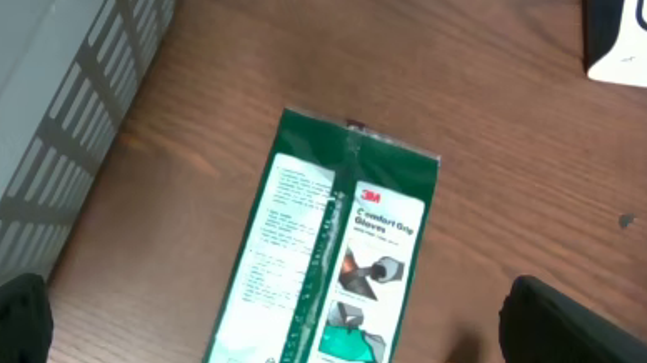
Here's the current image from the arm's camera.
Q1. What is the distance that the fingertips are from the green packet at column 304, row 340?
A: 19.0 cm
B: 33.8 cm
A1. B

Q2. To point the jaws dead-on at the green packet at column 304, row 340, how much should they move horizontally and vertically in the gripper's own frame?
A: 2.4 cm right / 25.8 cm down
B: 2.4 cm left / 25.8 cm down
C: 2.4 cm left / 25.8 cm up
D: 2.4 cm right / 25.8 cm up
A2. A

